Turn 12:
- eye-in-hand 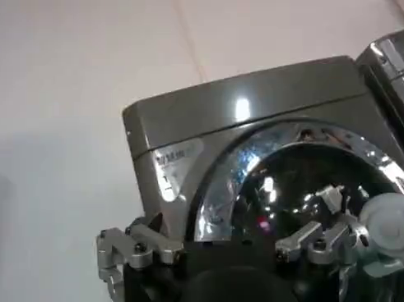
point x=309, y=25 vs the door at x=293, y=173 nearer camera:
door at x=293, y=173
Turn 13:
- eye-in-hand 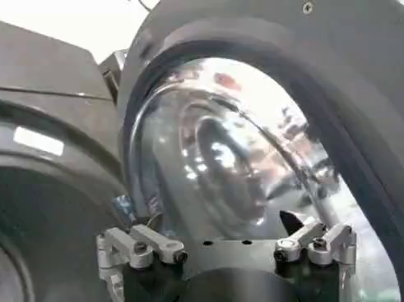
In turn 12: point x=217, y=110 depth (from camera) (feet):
2
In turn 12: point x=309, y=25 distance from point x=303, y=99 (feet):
5
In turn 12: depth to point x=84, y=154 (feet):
5
